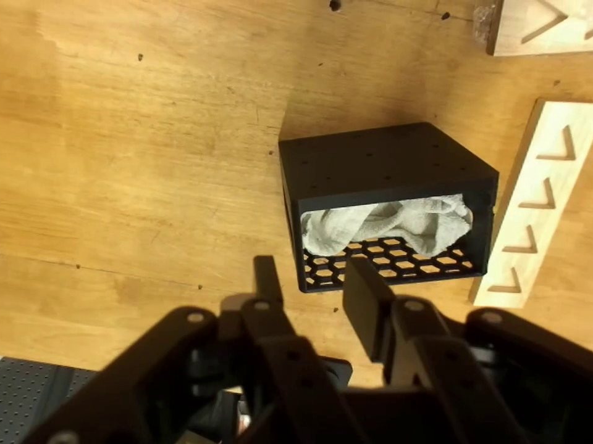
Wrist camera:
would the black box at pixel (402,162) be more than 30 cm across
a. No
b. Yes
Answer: a
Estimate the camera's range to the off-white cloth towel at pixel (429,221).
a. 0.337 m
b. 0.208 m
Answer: a
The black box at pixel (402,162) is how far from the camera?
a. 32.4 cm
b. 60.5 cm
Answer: a
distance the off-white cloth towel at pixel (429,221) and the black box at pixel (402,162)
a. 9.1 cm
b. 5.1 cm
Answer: b
